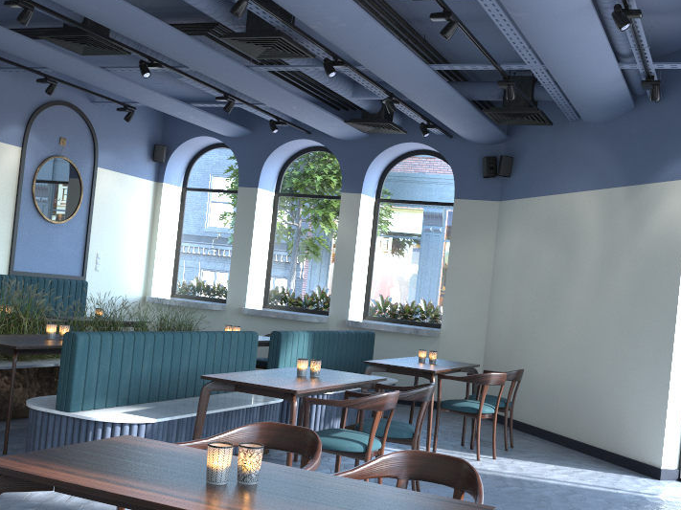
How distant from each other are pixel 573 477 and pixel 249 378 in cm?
317

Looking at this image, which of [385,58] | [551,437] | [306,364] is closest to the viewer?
[306,364]

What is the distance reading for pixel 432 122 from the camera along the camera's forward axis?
10118mm

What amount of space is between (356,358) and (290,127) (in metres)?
3.99

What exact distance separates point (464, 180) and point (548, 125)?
144 centimetres

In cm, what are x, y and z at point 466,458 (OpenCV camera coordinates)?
(112, 181, 745)

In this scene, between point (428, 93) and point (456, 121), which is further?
point (456, 121)

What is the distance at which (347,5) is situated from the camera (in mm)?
6220

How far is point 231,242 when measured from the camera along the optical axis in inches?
500

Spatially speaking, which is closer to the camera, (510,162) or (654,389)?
(654,389)

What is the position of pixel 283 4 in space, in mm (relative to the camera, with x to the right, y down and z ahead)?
(-413, -1819, 6272)

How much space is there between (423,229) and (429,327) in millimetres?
1337

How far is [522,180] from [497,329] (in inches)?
71.7

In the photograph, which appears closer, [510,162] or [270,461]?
[270,461]

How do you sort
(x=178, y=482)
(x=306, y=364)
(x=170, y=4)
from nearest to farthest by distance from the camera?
(x=178, y=482), (x=306, y=364), (x=170, y=4)

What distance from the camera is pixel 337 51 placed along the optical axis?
9.12m

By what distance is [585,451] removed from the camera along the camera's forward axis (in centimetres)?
829

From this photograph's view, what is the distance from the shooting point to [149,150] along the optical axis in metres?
12.6

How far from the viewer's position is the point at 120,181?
39.4 feet

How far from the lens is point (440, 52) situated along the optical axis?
343 inches

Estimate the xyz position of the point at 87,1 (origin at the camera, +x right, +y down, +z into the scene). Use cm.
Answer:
(-194, -195, 673)

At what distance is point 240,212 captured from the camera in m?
12.1

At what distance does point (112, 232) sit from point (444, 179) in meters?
4.64
